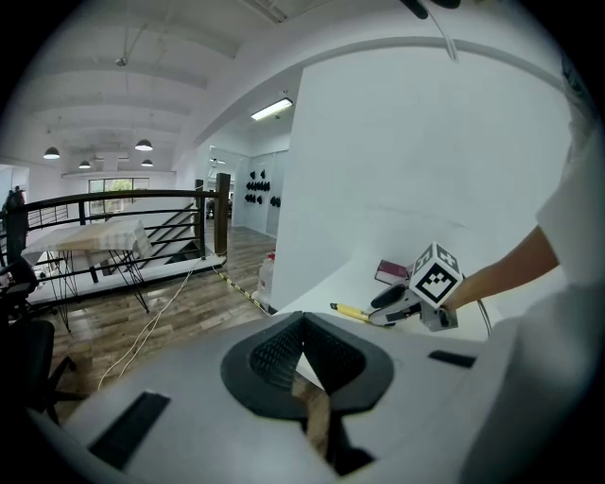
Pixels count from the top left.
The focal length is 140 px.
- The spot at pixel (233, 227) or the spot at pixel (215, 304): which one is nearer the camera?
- Between the spot at pixel (233, 227) and the spot at pixel (215, 304), the lens is nearest to the spot at pixel (215, 304).
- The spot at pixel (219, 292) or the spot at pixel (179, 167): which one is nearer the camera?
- Between the spot at pixel (219, 292) and the spot at pixel (179, 167), the lens is nearest to the spot at pixel (219, 292).
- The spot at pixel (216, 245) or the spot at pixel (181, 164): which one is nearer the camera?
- Between the spot at pixel (216, 245) and the spot at pixel (181, 164), the lens is nearest to the spot at pixel (216, 245).
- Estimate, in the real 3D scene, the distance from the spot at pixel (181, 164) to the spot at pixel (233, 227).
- The vector from the spot at pixel (181, 164) to the spot at pixel (233, 227) has a length of 2.77 metres.
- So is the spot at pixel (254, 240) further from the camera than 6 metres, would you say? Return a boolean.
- False
